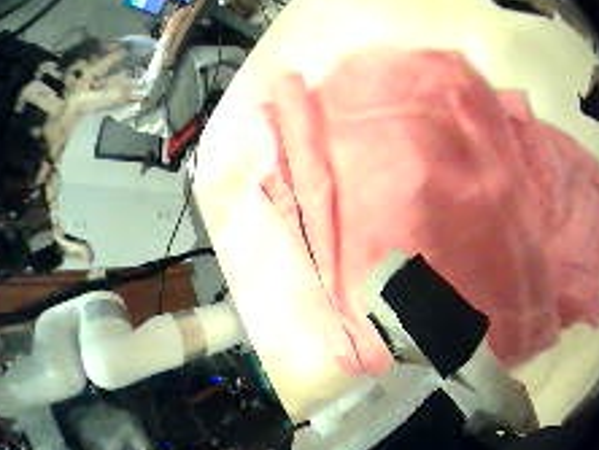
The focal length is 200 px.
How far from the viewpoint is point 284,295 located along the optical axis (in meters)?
0.28

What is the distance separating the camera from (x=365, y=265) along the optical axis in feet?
0.55

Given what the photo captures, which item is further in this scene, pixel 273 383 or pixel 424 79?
pixel 273 383

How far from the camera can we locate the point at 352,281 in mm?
174

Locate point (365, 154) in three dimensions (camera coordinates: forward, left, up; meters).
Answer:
(0.170, -0.059, 0.061)

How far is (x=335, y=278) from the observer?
0.16 m

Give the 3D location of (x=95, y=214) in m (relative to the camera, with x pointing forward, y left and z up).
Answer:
(1.177, 1.679, 0.083)

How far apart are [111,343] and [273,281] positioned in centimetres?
26.6

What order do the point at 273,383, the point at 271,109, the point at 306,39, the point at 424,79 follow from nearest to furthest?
the point at 424,79, the point at 271,109, the point at 306,39, the point at 273,383

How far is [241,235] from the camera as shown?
0.34m

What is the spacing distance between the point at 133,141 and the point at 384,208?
1.78m

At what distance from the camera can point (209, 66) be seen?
0.79 m

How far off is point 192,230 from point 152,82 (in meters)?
1.45

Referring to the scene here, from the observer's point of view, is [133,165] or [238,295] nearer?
[238,295]

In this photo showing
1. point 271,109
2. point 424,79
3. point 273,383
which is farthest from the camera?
point 273,383

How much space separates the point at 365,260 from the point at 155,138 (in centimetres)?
180.4

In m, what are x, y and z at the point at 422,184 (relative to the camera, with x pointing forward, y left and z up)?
(0.142, -0.094, 0.030)

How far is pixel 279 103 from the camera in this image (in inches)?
6.80

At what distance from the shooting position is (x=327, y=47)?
0.775ft

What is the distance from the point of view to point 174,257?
1.246 ft

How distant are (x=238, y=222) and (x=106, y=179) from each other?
203.2 cm

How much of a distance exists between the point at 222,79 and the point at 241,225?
1020 millimetres
